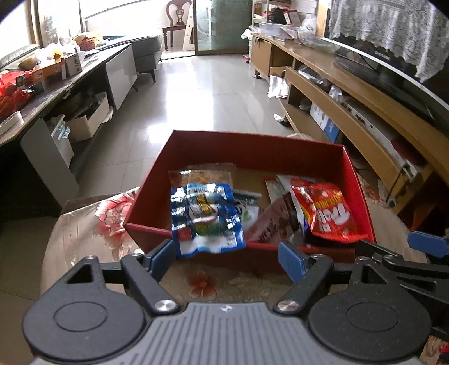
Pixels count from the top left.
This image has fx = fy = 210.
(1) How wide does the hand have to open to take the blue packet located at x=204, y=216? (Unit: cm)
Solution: 6.6 centimetres.
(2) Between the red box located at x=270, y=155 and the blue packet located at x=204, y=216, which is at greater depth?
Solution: The red box.
